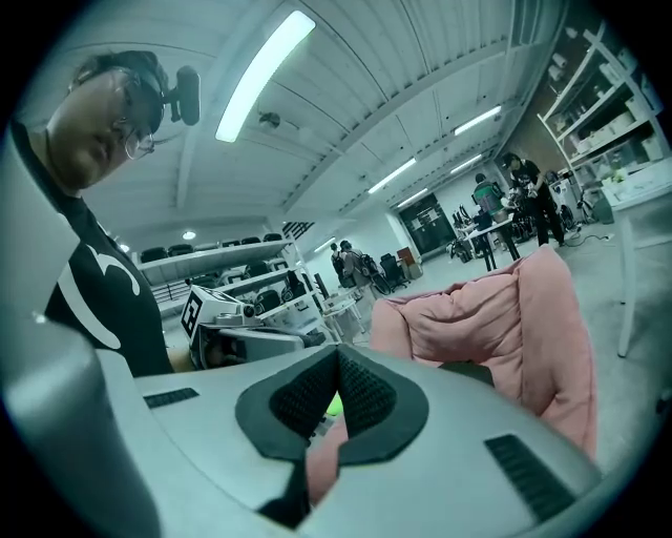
Query: For this photo, is point (483, 286) or point (211, 206) closer to the camera?
Result: point (483, 286)
Query: What distance is point (351, 329) from the camera at in meters? Just the number.
Result: 3.02
Query: Depth of point (440, 138) from the viewer in meters? Just the number.
Result: 2.71
Query: Would point (210, 233) be farther from the viewpoint than point (436, 230)? (yes/no)
Result: no
Query: What's the range from the camera to point (372, 242) in meters? Just the number.
Result: 4.79
